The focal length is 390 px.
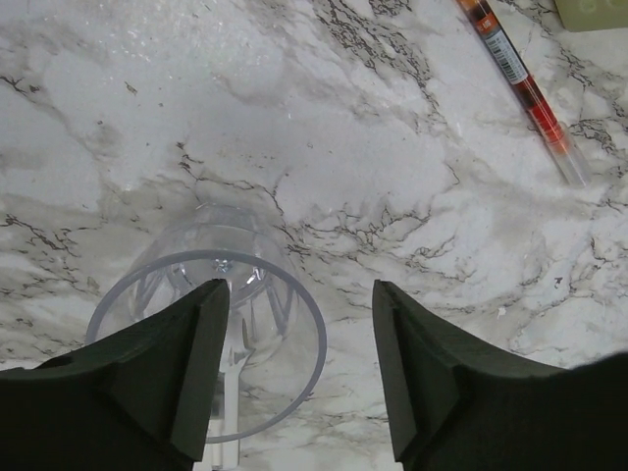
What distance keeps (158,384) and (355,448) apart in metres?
0.263

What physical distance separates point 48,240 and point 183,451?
0.157 m

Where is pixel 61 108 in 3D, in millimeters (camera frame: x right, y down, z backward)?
(-120, -62, -178)

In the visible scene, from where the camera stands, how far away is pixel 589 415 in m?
0.037

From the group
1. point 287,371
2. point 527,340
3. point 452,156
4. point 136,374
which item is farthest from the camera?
point 527,340

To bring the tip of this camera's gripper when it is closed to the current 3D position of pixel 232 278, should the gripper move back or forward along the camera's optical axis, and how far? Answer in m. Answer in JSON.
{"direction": "forward", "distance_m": 0.075}

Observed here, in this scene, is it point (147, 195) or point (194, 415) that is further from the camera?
point (147, 195)

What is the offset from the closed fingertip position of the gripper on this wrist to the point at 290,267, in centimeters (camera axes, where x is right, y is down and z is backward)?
(-0.9, -0.3, -7.9)

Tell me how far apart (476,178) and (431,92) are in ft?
0.197

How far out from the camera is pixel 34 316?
0.695 feet

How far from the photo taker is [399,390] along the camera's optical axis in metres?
0.101

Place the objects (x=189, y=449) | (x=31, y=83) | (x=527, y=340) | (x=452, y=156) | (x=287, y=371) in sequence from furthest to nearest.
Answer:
(x=527, y=340) → (x=287, y=371) → (x=452, y=156) → (x=31, y=83) → (x=189, y=449)

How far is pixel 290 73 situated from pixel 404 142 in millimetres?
73

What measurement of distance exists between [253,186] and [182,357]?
12.7 cm

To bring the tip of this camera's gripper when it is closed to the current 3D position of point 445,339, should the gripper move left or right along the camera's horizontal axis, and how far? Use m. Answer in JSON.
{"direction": "right", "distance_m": 0.036}

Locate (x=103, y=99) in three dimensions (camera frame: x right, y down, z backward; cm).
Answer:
(-10.1, -6.6, -18.0)

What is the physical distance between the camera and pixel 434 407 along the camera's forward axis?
7.3 cm

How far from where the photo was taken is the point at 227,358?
21.7 cm

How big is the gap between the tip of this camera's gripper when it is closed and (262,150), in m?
0.088

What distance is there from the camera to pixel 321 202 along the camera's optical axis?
8.64 inches

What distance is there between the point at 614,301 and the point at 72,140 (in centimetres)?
37.8

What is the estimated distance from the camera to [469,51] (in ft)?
0.670

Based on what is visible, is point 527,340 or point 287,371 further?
point 527,340

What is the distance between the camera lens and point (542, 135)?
9.06 inches

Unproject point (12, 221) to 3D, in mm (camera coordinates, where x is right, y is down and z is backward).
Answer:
(-154, -10, -192)

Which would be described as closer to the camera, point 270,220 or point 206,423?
point 206,423

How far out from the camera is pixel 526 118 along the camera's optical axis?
0.736 feet
